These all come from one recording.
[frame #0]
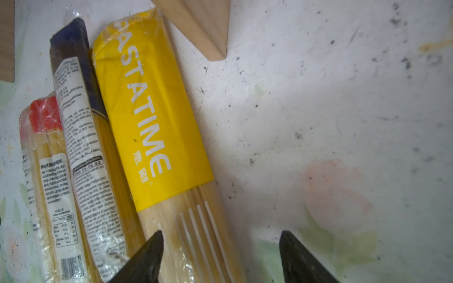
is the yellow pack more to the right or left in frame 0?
left
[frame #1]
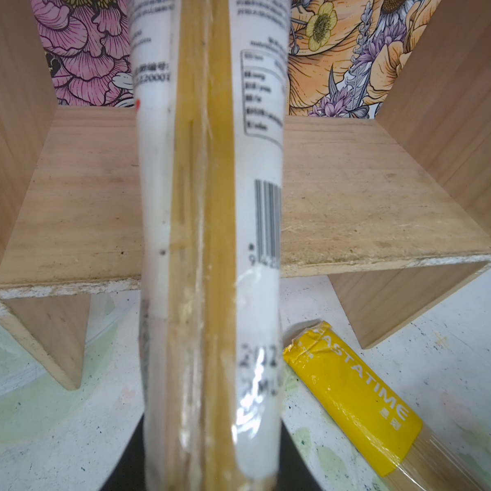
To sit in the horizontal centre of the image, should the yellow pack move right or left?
left
